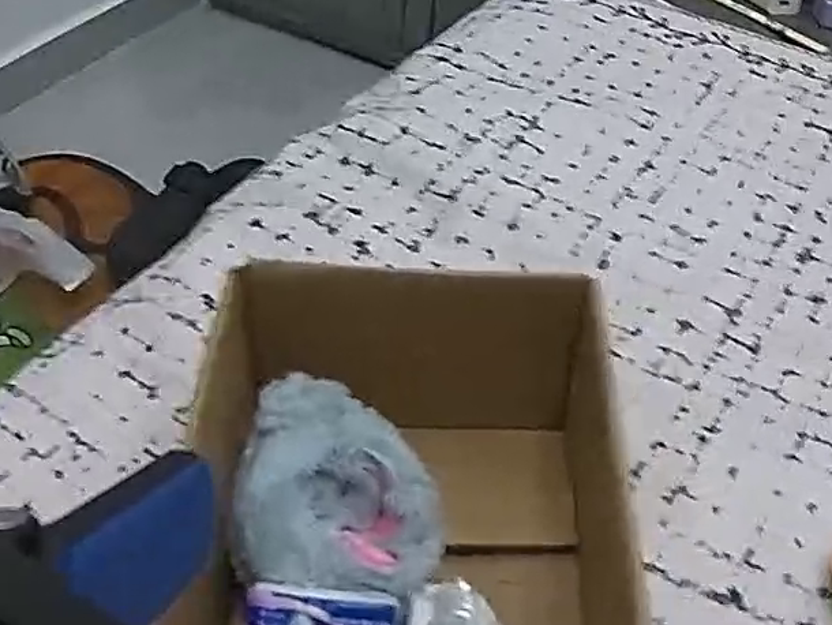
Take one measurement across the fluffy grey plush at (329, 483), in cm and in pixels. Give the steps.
Real span ≈ 7.6 cm
Edge pixels: (238, 473), (437, 496)
Span in pixels = √((437 − 238)² + (496 − 473)²) = 200 px
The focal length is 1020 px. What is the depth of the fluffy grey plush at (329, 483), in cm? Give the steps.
Depth = focal length × real span ÷ span in pixels = 1020 × 7.6 ÷ 200 = 38.8 cm
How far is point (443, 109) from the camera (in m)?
0.684
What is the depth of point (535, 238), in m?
0.590
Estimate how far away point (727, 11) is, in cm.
94.8
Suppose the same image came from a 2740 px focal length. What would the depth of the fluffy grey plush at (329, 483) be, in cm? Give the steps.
Depth = focal length × real span ÷ span in pixels = 2740 × 7.6 ÷ 200 = 104.1 cm
